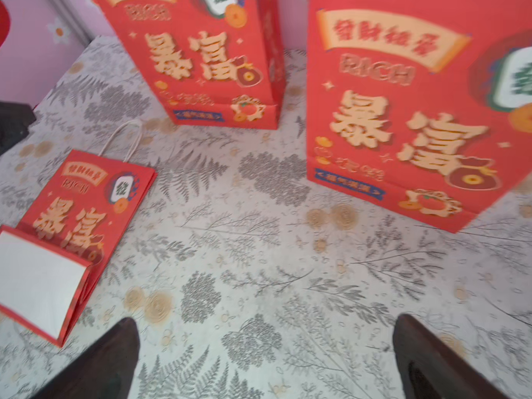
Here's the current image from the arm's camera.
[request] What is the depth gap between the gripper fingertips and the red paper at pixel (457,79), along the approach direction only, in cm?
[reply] 14.8 centimetres forward.
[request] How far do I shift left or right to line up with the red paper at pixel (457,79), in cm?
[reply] Should be 14.5 centimetres right.
